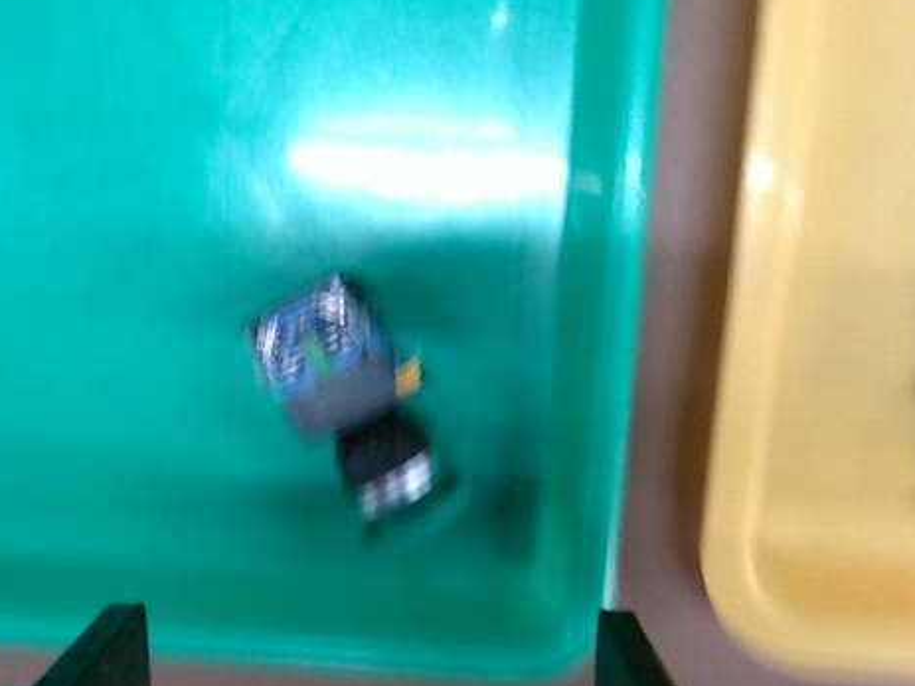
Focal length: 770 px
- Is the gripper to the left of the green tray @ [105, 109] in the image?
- Nope
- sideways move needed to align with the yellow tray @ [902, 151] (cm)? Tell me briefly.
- Close to 15 centimeters to the right.
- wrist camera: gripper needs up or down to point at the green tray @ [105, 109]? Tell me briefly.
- Shift up.
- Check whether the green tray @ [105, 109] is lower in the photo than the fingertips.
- Nope.
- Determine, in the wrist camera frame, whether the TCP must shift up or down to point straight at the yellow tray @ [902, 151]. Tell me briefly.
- Shift up.
